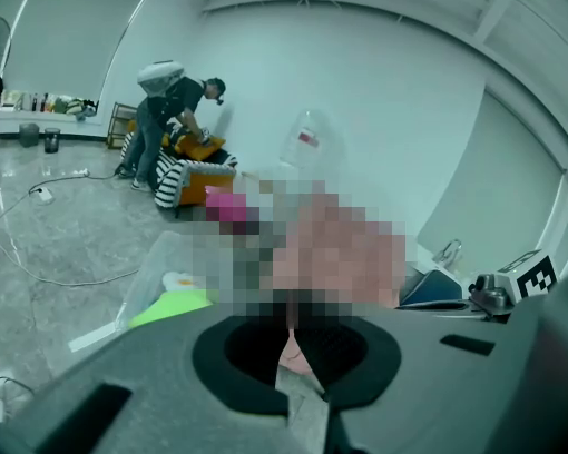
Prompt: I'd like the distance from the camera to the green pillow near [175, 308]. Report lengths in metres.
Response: The estimated depth of the green pillow near [175, 308] from the camera is 0.57 m.

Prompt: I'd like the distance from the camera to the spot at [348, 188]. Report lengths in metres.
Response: The estimated depth of the spot at [348, 188] from the camera is 1.31 m.

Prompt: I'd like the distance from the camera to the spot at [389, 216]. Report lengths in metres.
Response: The estimated depth of the spot at [389, 216] from the camera is 1.23 m.

